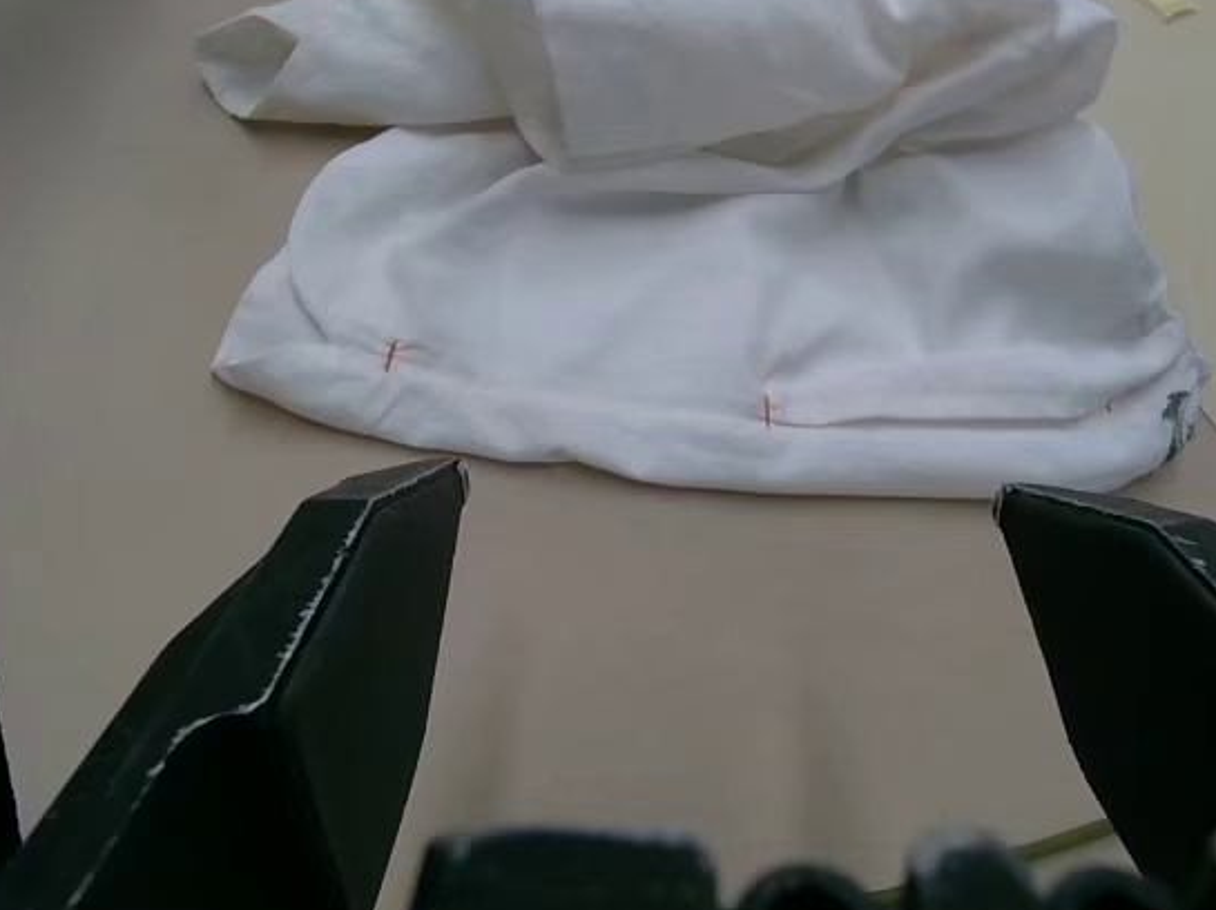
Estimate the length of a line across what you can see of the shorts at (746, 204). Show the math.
Real size ≈ 27.0 cm
Edge pixels: (300, 204), (1134, 204)
Apparent size = 1134 - 300 = 834 px
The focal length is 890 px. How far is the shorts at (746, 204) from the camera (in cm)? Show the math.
Distance from the camera = focal length · real size / apparent size = 890 · 27.0 / 834 = 28.8 cm
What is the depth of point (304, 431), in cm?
21.4
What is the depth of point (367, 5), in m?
0.268
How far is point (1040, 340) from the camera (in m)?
0.302
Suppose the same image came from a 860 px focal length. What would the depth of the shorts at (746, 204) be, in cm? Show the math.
Distance from the camera = focal length · real size / apparent size = 860 · 27.0 / 834 = 27.8 cm
